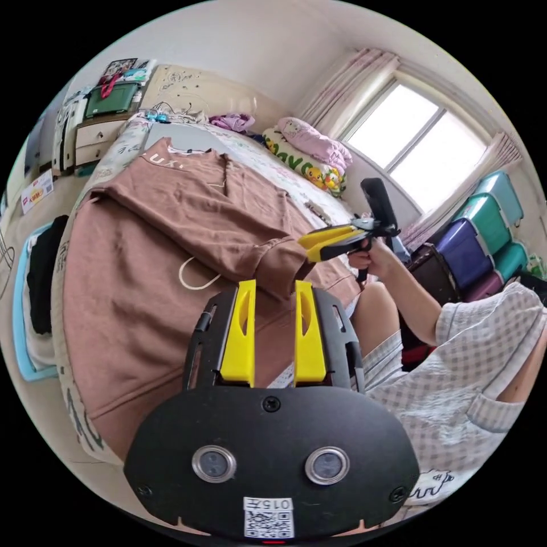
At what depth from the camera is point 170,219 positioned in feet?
0.783

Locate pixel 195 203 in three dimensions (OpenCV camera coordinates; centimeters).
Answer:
(-16.9, -16.1, 29.1)

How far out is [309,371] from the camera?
0.062 m

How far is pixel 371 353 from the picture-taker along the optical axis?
0.367 m

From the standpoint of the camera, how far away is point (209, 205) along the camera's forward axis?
11.97 inches

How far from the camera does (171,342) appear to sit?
0.478 ft

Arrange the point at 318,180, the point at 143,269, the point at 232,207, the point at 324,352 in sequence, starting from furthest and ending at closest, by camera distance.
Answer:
the point at 318,180 → the point at 232,207 → the point at 143,269 → the point at 324,352

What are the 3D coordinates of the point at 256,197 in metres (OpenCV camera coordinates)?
(-0.055, -0.249, 0.447)

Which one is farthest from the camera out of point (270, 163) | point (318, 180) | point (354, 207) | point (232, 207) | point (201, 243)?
point (354, 207)

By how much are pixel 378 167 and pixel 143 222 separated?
2.089 metres

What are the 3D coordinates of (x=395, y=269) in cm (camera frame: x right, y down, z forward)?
(24.7, -2.1, 27.2)

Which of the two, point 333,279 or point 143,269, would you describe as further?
point 333,279

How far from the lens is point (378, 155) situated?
1347 millimetres

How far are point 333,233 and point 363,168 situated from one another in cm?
187.1

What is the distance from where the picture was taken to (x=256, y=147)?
46.03 inches

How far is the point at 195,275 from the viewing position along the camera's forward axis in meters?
0.213

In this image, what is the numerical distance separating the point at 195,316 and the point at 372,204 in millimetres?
336

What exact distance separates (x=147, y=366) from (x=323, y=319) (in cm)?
17.4

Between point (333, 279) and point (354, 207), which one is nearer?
point (333, 279)

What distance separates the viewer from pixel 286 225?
0.406 m

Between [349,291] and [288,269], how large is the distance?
0.921ft

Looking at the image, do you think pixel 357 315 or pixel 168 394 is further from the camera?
pixel 357 315

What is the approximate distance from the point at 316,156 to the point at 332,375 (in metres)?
1.584
